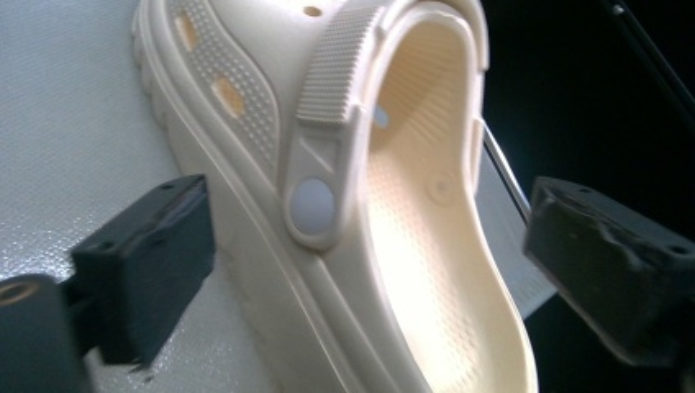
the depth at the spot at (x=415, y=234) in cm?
approx. 16.6 centimeters
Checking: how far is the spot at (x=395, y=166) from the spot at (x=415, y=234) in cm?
approx. 3.7 centimeters
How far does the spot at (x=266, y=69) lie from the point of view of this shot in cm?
approx. 11.7 centimeters
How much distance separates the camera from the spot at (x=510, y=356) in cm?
approx. 13.6 centimeters
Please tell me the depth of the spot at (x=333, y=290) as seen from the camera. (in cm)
approx. 10.5 centimeters
